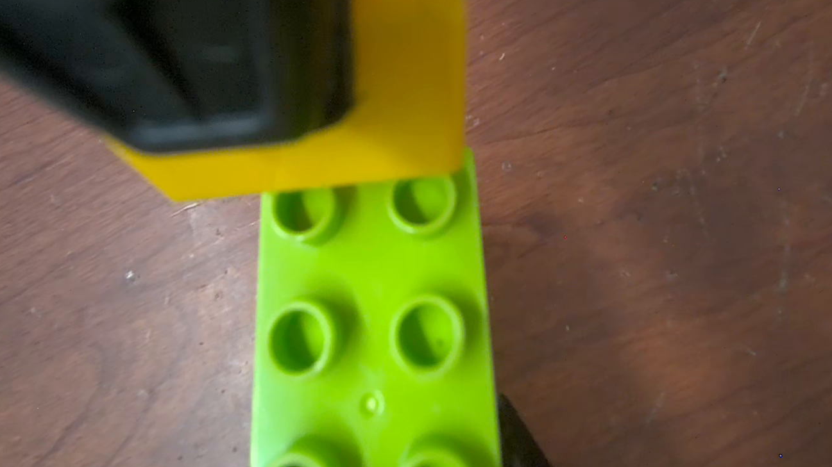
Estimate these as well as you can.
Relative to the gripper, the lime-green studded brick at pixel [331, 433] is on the left.
